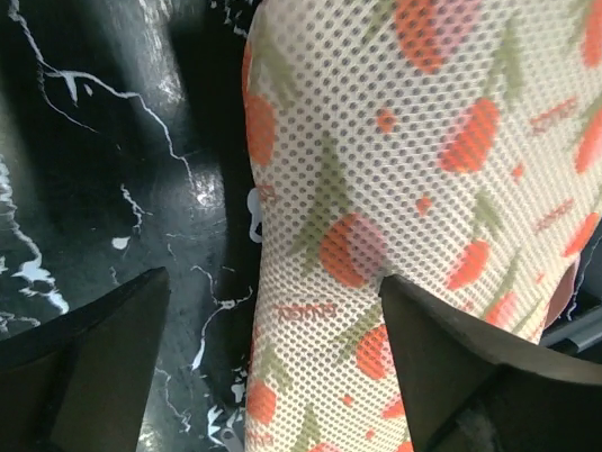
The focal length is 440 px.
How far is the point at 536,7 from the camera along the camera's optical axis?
119mm

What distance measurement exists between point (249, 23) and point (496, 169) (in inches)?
3.67

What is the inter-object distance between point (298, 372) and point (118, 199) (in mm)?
95

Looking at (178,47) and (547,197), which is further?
(547,197)

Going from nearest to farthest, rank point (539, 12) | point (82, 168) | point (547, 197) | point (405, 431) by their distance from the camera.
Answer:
point (539, 12), point (82, 168), point (547, 197), point (405, 431)

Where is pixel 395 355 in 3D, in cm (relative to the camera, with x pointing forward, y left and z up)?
(13.3, -2.8, -3.9)

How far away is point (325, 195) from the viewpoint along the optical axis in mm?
135

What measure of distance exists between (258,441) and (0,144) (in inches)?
5.93

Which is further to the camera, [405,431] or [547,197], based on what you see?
[405,431]

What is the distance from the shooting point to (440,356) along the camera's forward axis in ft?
0.32

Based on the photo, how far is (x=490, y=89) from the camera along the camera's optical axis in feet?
0.41

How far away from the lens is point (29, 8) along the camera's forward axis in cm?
11.5

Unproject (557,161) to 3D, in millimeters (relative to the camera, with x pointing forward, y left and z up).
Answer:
(160, -92, 23)

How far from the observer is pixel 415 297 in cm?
11.9

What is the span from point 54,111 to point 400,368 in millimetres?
129

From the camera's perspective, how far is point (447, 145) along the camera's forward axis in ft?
0.43

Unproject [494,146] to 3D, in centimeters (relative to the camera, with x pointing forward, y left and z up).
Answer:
(13.8, -6.0, 2.5)

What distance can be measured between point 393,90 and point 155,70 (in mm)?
74

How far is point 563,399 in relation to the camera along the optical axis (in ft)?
0.18

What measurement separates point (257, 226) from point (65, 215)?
0.07 meters

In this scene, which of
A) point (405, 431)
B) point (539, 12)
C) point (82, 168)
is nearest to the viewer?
point (539, 12)

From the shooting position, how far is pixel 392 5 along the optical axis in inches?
4.26

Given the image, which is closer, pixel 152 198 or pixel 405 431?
pixel 152 198
